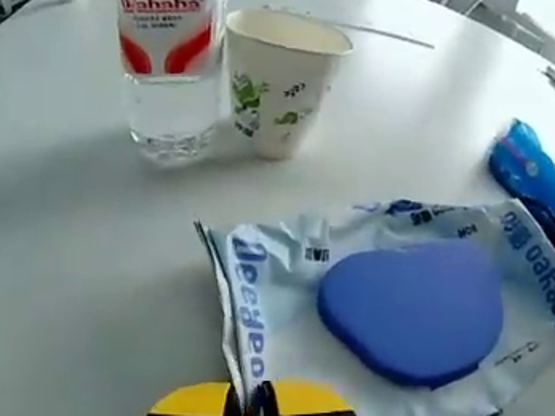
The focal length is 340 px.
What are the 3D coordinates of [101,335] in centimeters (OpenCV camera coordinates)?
(-7.5, 5.4, 12.5)

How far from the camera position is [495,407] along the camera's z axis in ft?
0.383

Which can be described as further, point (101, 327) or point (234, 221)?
point (234, 221)

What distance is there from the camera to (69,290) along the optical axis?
0.135 m

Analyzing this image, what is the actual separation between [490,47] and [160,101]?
0.935 m

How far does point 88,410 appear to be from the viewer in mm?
102

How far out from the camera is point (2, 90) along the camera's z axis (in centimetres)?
23.5

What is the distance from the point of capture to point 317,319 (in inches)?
5.54

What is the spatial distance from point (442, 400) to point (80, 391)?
157 millimetres

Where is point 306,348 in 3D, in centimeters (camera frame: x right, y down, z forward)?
(1.3, 5.7, 13.1)

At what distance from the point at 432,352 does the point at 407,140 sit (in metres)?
0.186

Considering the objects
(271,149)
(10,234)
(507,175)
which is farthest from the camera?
(507,175)

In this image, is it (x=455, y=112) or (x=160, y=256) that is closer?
(x=160, y=256)

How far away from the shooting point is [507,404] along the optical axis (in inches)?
5.13

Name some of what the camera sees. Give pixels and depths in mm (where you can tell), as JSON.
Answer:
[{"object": "white round table", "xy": [15, 276], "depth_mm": 131}, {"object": "clear plastic bag", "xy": [271, 284]}, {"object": "water bottle", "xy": [170, 20]}, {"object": "blue disc", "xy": [411, 308], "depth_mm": 145}, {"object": "paper cup", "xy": [283, 80], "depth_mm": 171}]

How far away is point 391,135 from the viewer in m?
0.266

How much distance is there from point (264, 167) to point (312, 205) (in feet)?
0.130

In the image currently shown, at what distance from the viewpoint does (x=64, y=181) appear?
0.176 m
